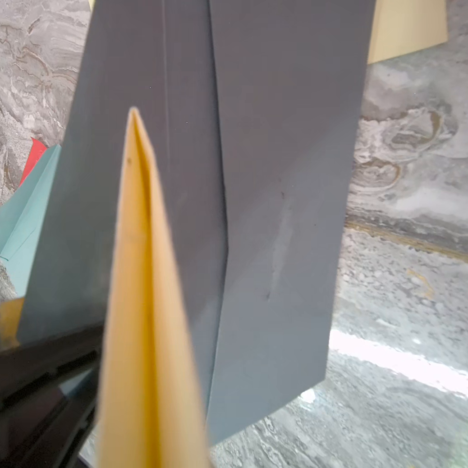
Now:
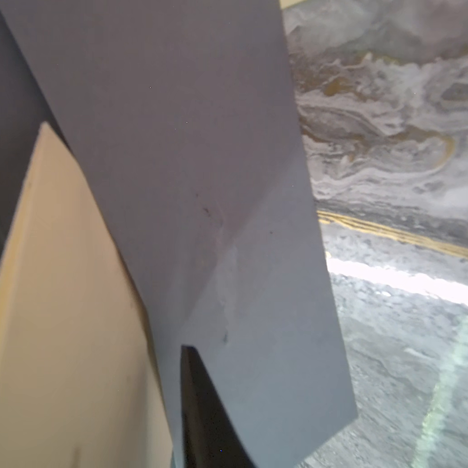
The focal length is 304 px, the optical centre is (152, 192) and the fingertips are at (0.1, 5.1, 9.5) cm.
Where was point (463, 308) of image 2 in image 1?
[413, 283]
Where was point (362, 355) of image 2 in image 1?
[347, 327]
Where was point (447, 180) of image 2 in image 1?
[397, 192]
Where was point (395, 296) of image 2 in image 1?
[369, 277]
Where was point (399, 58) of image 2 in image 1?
[366, 116]
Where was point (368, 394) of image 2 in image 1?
[351, 363]
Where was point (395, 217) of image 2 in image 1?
[367, 217]
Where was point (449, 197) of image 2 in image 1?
[399, 203]
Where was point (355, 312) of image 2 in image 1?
[341, 291]
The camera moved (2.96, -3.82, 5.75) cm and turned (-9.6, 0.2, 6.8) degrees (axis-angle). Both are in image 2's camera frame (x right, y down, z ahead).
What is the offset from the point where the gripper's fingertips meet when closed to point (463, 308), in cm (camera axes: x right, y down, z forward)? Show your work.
In image 1: (413, 283)
Lens distortion: small
Corrected for the turn = (413, 283) rotated by (9.6, -0.2, -6.8) degrees = (410, 200)
Shift in y = 200 - 308 = -108 px
Pixels from centre = 200 - 192 = 8 px
Depth = (focal length * move down - pixels from centre * move ahead) / shift = (304 * (-3.82) - 8 * 5.75) / (-108) = (-1161.28 - 46) / (-108) = -1207.28 / (-108) = 11.2 cm
Right of the camera ≈ 11.5 cm
Down from the camera ≈ 4.0 cm
From the fingertips = (right, down, depth) - fingertips = (11.5, 4.0, 11.2) - (0.1, 5.1, 9.5) = (11.4, -1.1, 1.7) cm
Between the fingers? no
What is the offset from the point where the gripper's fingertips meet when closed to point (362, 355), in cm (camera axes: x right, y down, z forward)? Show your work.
In image 1: (347, 327)
Lens distortion: small
Corrected for the turn = (347, 327) rotated by (9.6, -0.2, -6.8) degrees = (347, 248)
Shift in y = 248 - 355 = -107 px
Pixels from centre = 248 - 192 = 56 px
Depth = (focal length * move down - pixels from centre * move ahead) / shift = (304 * (-3.82) - 56 * 5.75) / (-107) = (-1161.28 - 322) / (-107) = -1483.28 / (-107) = 13.9 cm
Right of the camera ≈ 9.7 cm
Down from the camera ≈ 7.0 cm
From the fingertips = (right, down, depth) - fingertips = (9.7, 7.0, 13.9) - (0.1, 5.1, 9.5) = (9.6, 1.9, 4.4) cm
Between the fingers? no
